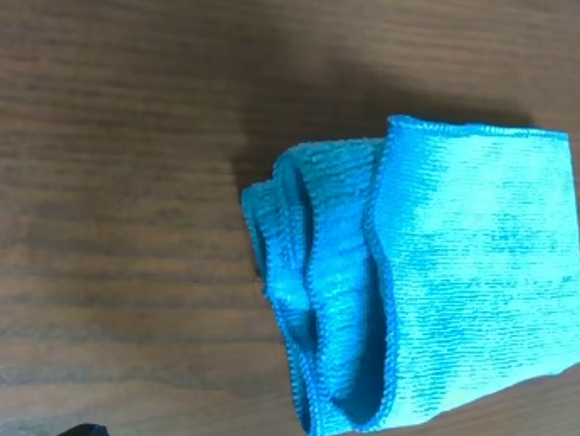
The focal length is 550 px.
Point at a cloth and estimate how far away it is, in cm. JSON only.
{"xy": [414, 229], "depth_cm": 21.9}
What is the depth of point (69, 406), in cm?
20.0
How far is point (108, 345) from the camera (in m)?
0.21
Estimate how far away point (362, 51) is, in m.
0.26
